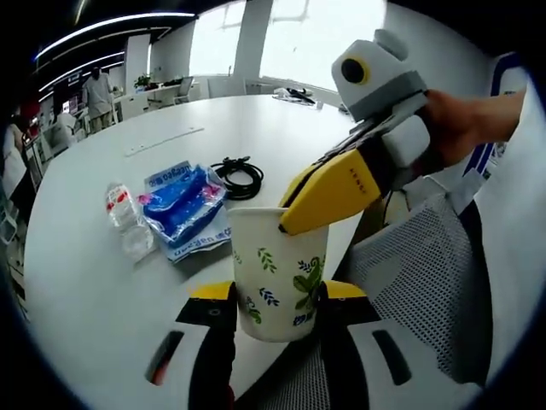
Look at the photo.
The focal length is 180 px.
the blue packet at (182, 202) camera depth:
0.24m.
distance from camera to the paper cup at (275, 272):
0.09m.
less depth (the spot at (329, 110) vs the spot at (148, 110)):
The spot at (329, 110).
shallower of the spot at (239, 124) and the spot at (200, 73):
The spot at (239, 124).
